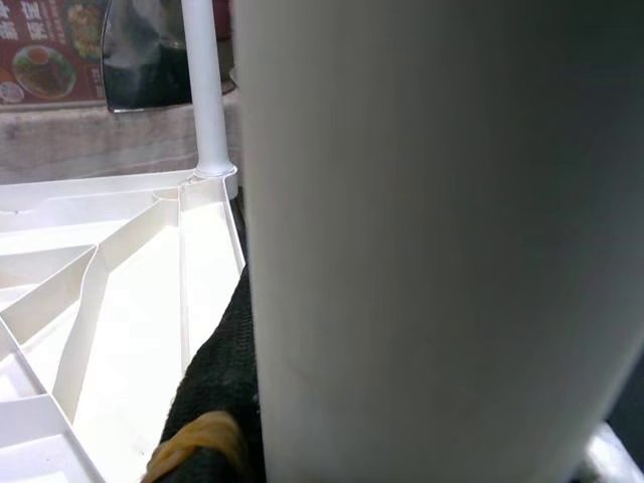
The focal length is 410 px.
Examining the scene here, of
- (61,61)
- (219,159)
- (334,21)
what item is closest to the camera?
(334,21)

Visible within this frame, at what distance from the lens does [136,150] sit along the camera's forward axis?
0.822 m

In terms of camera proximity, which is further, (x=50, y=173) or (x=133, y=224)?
(x=50, y=173)

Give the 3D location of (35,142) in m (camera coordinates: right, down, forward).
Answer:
(-0.520, -0.169, 0.738)

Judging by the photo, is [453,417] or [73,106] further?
[73,106]

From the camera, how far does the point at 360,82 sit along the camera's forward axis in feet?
0.159

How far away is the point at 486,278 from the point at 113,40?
33.65 inches

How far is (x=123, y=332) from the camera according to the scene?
286mm

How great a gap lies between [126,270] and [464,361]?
1.169 ft

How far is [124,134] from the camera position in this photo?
2.619ft

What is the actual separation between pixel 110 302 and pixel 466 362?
1.047 ft

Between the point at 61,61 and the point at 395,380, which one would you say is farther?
the point at 61,61

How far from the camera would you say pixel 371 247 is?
53 millimetres

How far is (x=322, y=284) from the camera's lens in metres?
0.057

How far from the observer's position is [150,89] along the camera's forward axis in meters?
0.787

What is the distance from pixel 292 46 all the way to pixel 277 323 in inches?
1.53

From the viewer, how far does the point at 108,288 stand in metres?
0.332

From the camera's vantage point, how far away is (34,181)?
0.765m

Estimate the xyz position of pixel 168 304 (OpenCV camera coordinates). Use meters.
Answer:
(-0.120, 0.053, 0.316)

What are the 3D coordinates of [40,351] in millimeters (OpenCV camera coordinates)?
(-186, 76, 268)

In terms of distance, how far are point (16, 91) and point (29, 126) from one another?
0.213ft

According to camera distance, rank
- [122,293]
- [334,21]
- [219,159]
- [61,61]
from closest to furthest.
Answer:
[334,21] → [122,293] → [219,159] → [61,61]

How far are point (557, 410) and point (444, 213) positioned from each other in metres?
0.036
